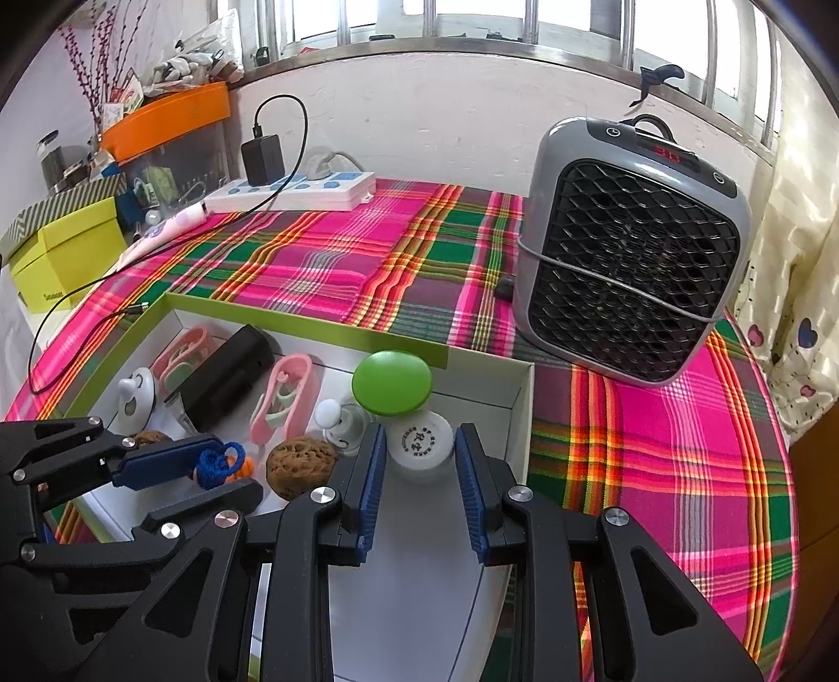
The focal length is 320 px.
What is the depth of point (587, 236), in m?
0.120
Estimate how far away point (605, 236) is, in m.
0.116
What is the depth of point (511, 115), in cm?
34.0
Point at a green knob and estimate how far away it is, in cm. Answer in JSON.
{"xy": [391, 382], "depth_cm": 12.9}
